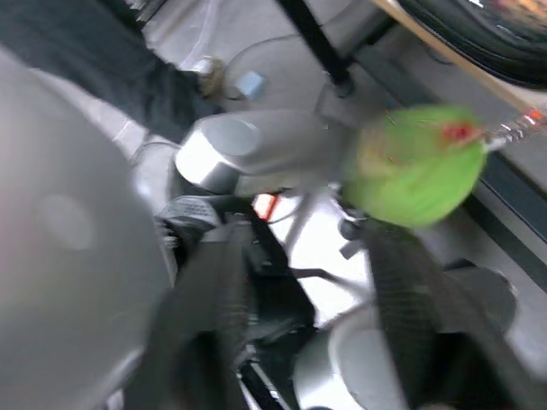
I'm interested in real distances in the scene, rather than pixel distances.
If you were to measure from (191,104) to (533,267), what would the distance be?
843 mm

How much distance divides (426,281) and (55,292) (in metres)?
0.106

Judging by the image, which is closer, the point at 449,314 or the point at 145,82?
the point at 449,314

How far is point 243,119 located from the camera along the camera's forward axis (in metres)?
0.357

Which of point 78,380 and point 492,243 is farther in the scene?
point 492,243

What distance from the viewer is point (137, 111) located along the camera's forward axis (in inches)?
32.38

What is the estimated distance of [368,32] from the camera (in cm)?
89.2

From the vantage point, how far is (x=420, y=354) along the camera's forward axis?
0.067 metres

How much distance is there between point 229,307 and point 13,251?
0.252 ft

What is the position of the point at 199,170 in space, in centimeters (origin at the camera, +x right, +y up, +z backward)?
(-6.9, 3.2, -33.3)

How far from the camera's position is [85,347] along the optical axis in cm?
11.0

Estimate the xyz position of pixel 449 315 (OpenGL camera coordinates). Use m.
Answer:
(0.032, -0.020, -0.065)

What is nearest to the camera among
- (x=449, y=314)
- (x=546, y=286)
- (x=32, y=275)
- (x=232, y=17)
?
(x=449, y=314)

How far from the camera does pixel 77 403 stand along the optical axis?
10.6 centimetres

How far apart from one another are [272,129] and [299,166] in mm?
50

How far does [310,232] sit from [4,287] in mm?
858

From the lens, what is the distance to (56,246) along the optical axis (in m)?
0.112

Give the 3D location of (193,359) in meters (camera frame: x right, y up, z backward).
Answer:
(-0.014, -0.027, -0.061)

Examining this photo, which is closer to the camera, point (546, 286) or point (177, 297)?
point (177, 297)

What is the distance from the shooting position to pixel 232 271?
79 millimetres

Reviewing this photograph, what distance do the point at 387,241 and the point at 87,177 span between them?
109 mm

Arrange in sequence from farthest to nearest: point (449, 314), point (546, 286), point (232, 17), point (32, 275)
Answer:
point (232, 17)
point (546, 286)
point (32, 275)
point (449, 314)

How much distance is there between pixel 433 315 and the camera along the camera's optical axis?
6.6 cm
